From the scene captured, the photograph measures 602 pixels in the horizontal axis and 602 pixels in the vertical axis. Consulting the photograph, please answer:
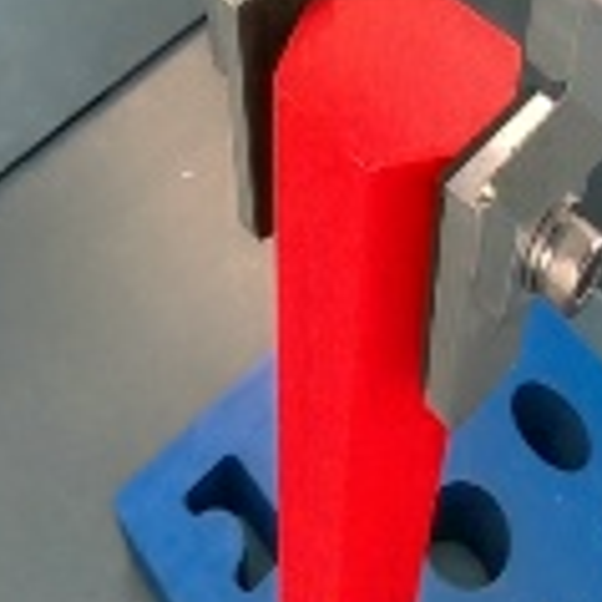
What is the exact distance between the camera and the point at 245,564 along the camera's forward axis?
14.62 inches

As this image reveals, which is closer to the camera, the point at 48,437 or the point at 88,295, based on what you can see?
the point at 48,437

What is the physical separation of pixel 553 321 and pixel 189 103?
0.286 metres

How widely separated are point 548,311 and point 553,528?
9.9 cm

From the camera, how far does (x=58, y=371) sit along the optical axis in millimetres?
470

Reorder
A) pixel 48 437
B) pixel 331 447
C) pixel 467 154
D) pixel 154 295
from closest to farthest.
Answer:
pixel 467 154, pixel 331 447, pixel 48 437, pixel 154 295

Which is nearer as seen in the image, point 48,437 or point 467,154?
point 467,154

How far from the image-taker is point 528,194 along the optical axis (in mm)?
108

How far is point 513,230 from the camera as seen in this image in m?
0.108

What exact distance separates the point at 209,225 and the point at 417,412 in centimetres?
38.4

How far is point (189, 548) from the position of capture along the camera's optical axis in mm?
362

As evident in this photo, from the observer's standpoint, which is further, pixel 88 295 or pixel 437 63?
pixel 88 295

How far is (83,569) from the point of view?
1.347ft

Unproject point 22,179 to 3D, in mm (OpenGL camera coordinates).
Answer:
(-184, 59, -543)

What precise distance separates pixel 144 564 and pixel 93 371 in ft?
0.423

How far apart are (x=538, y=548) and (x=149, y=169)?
32.2cm

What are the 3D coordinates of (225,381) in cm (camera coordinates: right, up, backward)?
(-4.4, -3.6, -46.6)

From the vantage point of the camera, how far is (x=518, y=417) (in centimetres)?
42.2

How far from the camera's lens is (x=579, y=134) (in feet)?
0.356

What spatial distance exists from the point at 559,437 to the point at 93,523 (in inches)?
9.96

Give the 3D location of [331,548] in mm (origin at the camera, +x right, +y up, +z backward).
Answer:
(7, -41, -170)

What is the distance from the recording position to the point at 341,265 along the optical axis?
0.129 meters

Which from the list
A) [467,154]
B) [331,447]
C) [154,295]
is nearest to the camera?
[467,154]
